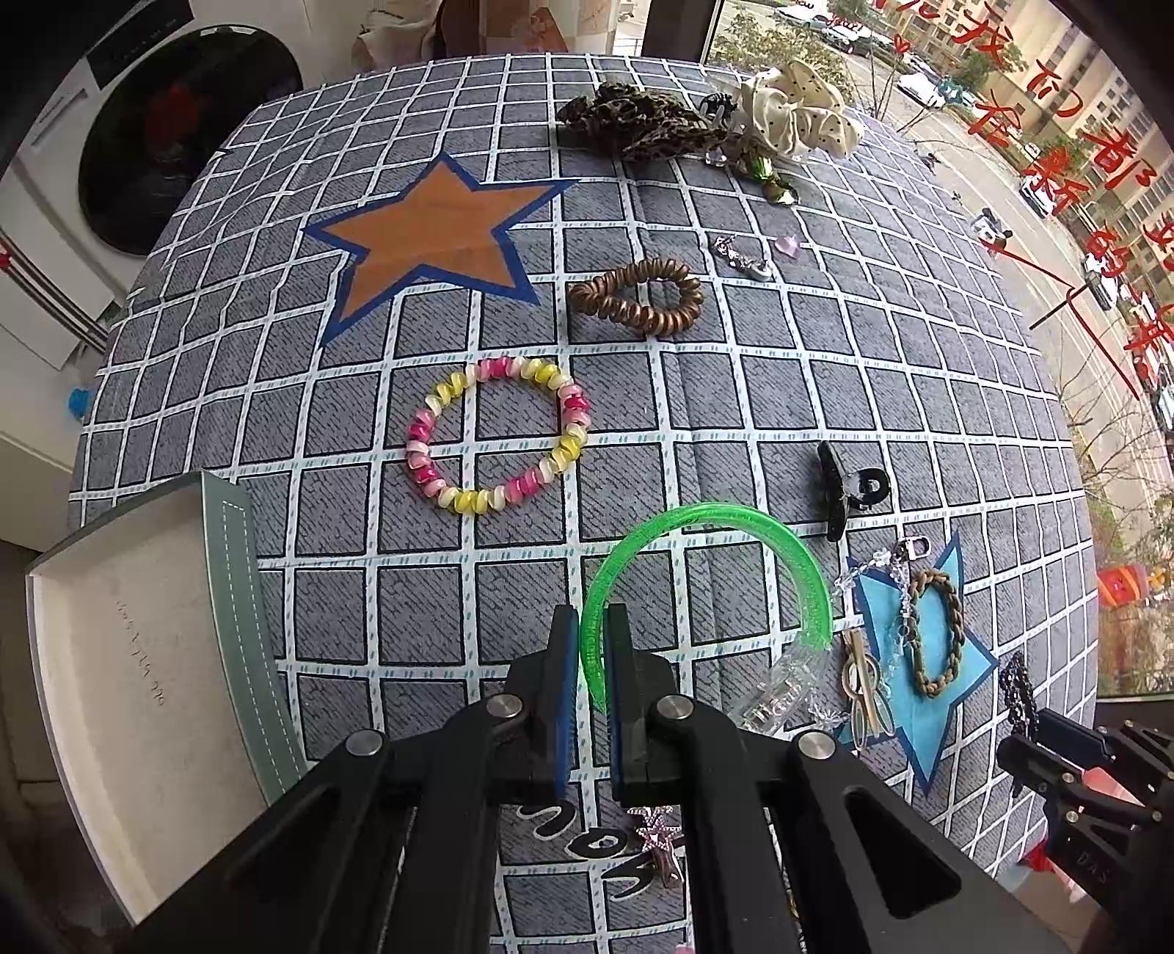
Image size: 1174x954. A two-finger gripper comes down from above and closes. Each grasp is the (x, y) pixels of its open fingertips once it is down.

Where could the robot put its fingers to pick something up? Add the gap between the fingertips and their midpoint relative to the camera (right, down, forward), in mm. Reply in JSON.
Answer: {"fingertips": [[808, 489], [892, 494]], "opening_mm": 51, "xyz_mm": [117, -4, 179]}

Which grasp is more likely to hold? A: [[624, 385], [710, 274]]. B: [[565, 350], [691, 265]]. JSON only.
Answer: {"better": "B", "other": "slips"}

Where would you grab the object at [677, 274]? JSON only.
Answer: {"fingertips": [[623, 261], [652, 358]]}

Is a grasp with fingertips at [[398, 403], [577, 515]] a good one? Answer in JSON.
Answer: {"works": true}

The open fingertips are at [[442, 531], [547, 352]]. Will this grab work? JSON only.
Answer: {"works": false, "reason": "slips"}

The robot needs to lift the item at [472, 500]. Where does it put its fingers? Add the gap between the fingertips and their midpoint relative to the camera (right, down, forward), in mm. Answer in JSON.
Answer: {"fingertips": [[393, 464], [604, 401]], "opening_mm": 90, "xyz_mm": [-37, -28, 176]}

